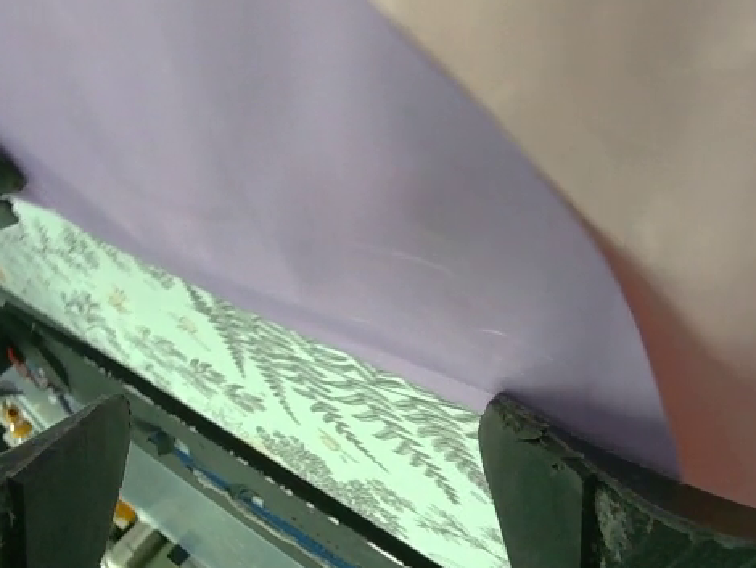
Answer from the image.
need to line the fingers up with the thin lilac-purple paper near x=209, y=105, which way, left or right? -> Confirmed: left.
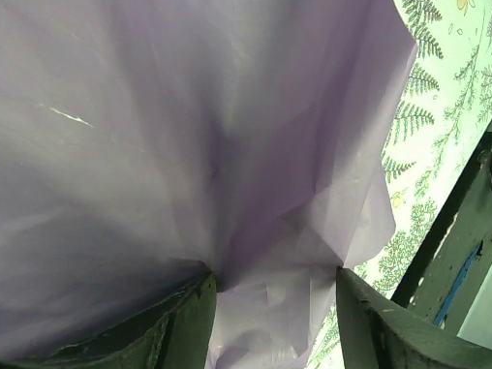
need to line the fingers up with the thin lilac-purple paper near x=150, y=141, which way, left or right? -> Confirmed: left.
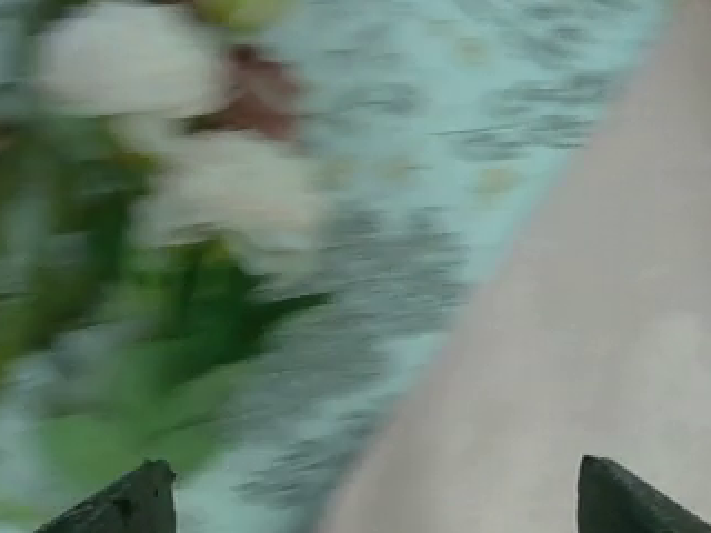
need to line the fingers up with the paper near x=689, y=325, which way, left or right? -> Confirmed: right.
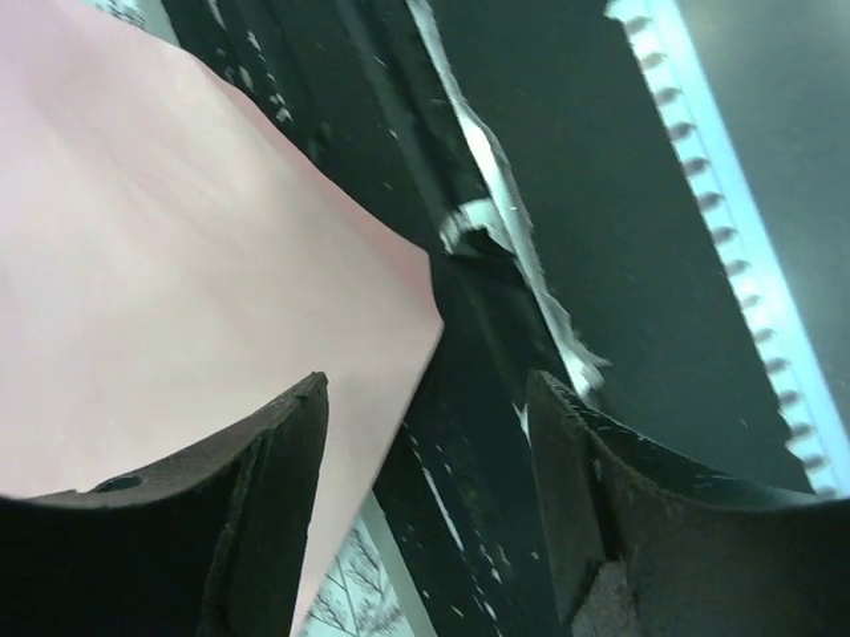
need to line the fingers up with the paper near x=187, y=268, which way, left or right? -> Confirmed: left.
